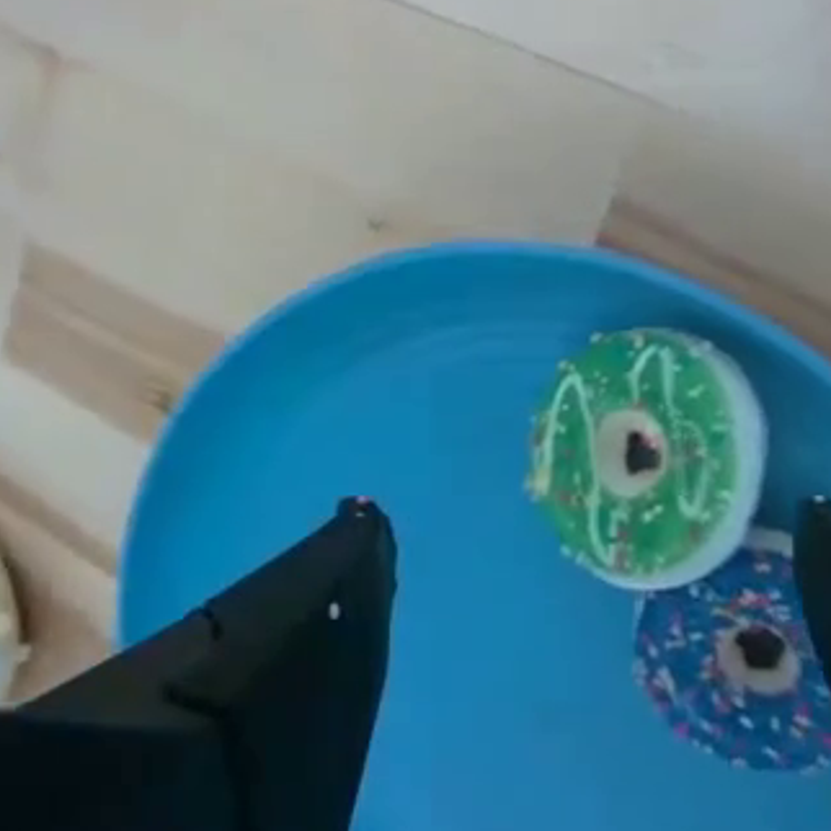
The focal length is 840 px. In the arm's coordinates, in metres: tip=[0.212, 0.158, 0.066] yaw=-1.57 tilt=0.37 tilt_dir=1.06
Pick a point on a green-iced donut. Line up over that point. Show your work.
Green-iced donut: at (643, 455)
Where the gripper would land: (666, 435)
Offset right in the picture ≈ -0.004 m
Offset up in the picture ≈ -0.005 m
Picture right, in the arm's axes = (cos(yaw), sin(yaw)) = (cos(-1.57), sin(-1.57)) = (0.001, -1.000)
Picture up, in the arm's axes = (-sin(yaw), cos(yaw)) = (1.000, 0.001)
Move = offset right × picture right + offset up × picture up = -0.004 × (0.001, -1.000) + (-0.005) × (1.000, 0.001) = (-0.005, 0.004) m
Target = tip + move = (0.212, 0.158) + (-0.005, 0.004) = (0.207, 0.162) m
Length of the move = √((-0.005)² + 0.004²) = 0.006 m
Already lined up (within 0.02 m)? 0.006 < 0.02, so yes
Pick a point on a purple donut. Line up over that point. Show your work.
Purple donut: at (747, 654)
Where the gripper would land: (666, 435)
Offset right in the picture ≈ 0.017 m
Offset up in the picture ≈ -0.045 m
Picture right, in the arm's axes = (cos(yaw), sin(yaw)) = (cos(-1.57), sin(-1.57)) = (0.001, -1.000)
Picture up, in the arm's axes = (-sin(yaw), cos(yaw)) = (1.000, 0.001)
Move = offset right × picture right + offset up × picture up = 0.017 × (0.001, -1.000) + (-0.045) × (1.000, 0.001) = (-0.045, -0.017) m
Target = tip + move = (0.212, 0.158) + (-0.045, -0.017) = (0.167, 0.141) m
Length of the move = √((-0.045)² + (-0.017)²) = 0.048 m
Already lined up (within 0.02 m)? 0.048 ≥ 0.02, so no
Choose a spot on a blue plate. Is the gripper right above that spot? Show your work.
Blue plate: at (334, 458)
Where the gripper would land: (666, 435)
Offset right in the picture ≈ -0.081 m
Offset up in the picture ≈ -0.016 m
Picture right, in the arm's axes = (cos(yaw), sin(yaw)) = (cos(-1.57), sin(-1.57)) = (0.001, -1.000)
Picture up, in the arm's axes = (-sin(yaw), cos(yaw)) = (1.000, 0.001)
Move = offset right × picture right + offset up × picture up = -0.081 × (0.001, -1.000) + (-0.016) × (1.000, 0.001) = (-0.016, 0.081) m
Target = tip + move = (0.212, 0.158) + (-0.016, 0.081) = (0.196, 0.239) m
Length of the move = √((-0.016)² + 0.081²) = 0.083 m
Lined up (within 0.02 m)? 0.083 ≥ 0.02, so no
